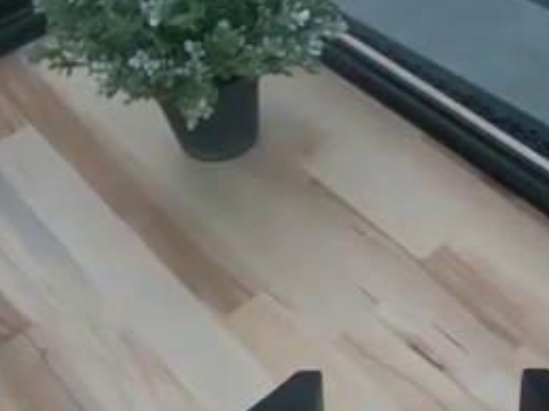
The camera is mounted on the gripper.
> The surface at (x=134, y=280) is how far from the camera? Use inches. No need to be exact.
19 inches
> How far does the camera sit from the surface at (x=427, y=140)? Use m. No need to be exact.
0.55 metres
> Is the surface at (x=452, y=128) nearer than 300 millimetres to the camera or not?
No
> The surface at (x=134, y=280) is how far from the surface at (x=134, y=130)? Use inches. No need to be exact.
6 inches
